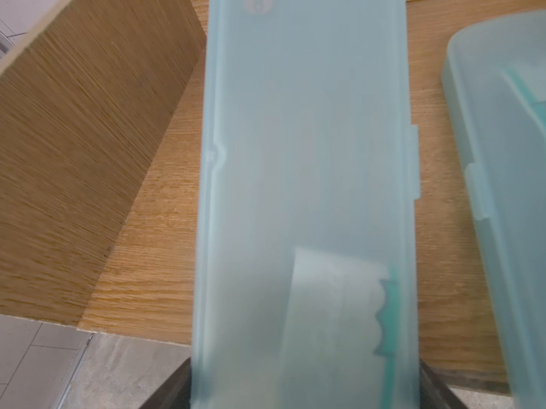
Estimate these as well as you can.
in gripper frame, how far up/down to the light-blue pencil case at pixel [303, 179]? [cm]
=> up by 6.0
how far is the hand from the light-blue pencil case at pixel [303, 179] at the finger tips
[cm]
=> 6.4
